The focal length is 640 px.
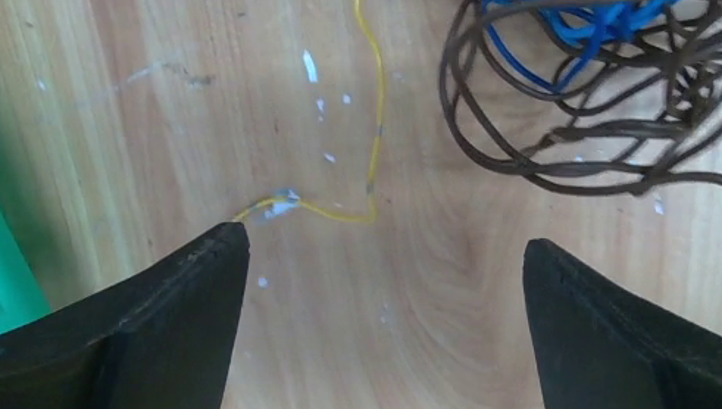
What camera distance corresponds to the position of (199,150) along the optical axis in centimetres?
19.1

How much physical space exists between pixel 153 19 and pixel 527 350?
148mm

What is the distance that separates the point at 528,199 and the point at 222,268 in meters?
0.091

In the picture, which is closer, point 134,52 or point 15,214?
point 134,52

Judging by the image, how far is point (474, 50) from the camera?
0.166 metres

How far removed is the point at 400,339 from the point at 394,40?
0.305 ft

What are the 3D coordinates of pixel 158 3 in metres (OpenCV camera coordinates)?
(-0.057, -0.056, 0.177)

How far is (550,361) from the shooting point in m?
0.124

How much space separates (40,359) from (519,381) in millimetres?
158

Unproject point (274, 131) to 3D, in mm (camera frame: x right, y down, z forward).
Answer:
(-25, -21, 185)

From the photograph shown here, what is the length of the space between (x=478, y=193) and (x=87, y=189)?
0.398 feet

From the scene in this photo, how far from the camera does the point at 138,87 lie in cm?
18.7

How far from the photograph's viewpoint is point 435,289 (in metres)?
0.194

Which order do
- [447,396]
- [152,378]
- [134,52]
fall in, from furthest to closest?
[447,396] → [134,52] → [152,378]

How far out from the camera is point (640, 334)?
8.8 cm

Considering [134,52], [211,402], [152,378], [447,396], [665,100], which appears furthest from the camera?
[447,396]

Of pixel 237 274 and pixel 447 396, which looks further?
pixel 447 396

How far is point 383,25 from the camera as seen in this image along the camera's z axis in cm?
16.8

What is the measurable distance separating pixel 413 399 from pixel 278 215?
75 mm

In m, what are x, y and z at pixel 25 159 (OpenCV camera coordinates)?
(-0.105, -0.014, 0.202)

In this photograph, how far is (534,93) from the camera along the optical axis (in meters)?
0.165

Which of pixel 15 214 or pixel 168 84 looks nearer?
pixel 168 84

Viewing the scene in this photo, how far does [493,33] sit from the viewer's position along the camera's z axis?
162 millimetres
